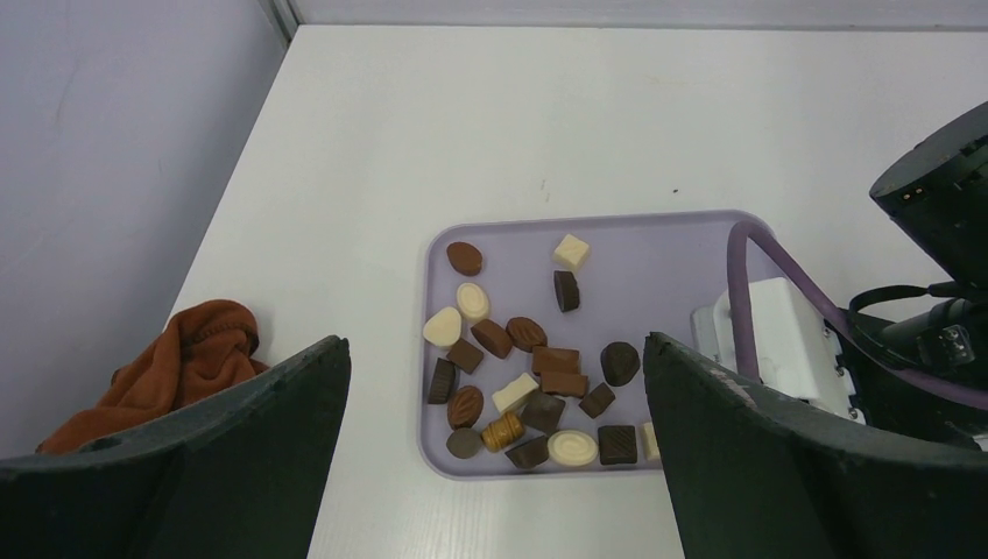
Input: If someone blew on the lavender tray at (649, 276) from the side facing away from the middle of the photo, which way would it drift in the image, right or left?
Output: Left.
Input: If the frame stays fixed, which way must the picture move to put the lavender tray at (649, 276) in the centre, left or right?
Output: Left.
